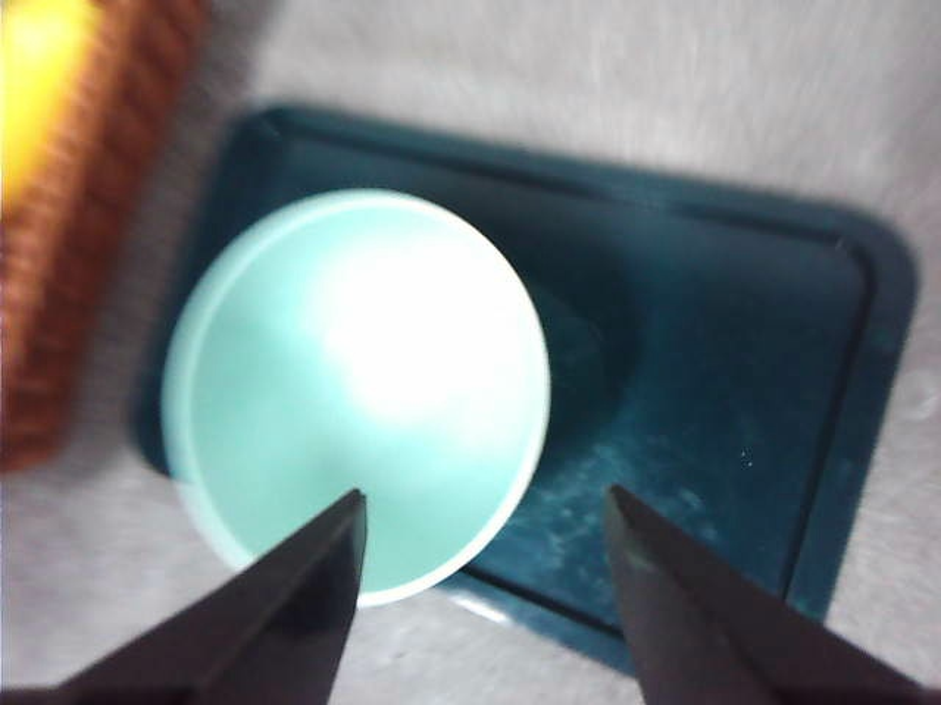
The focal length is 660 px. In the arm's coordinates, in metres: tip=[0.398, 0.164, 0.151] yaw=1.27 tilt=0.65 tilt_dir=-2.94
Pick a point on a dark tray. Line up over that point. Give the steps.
Dark tray: pixel (727, 323)
Spot straight below the gripper: (595, 496)
Error right in the image ~ 0.045 m
Error up in the image ~ 0.057 m
Image right, in the arm's axes = (cos(yaw), sin(yaw)) = (cos(1.27), sin(1.27)) = (0.296, 0.955)
Image up, in the arm's axes = (-sin(yaw), cos(yaw)) = (-0.955, 0.296)
Move = error right * image right + error up * image up = 0.045 * (0.296, 0.955) + 0.057 * (-0.955, 0.296) = (-0.041, 0.060) m
New position = tip + move = (0.398, 0.164) + (-0.041, 0.060) = (0.357, 0.224) m
Distance to move = sqrt((-0.041)**2 + 0.060**2) = 0.073 m
Lined up to begin with (within 0.02 m)? 0.073 >= 0.02, so no
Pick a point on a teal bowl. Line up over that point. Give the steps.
Teal bowl: pixel (358, 345)
Spot straight below the gripper: (595, 496)
Error right in the image ~ -0.087 m
Error up in the image ~ 0.055 m
Image right, in the arm's axes = (cos(yaw), sin(yaw)) = (cos(1.27), sin(1.27)) = (0.296, 0.955)
Image up, in the arm's axes = (-sin(yaw), cos(yaw)) = (-0.955, 0.296)
Move = error right * image right + error up * image up = -0.087 * (0.296, 0.955) + 0.055 * (-0.955, 0.296) = (-0.078, -0.067) m
New position = tip + move = (0.398, 0.164) + (-0.078, -0.067) = (0.320, 0.097) m
Distance to move = sqrt((-0.078)**2 + (-0.067)**2) = 0.103 m
Lined up to begin with (within 0.02 m)? 0.103 >= 0.02, so no
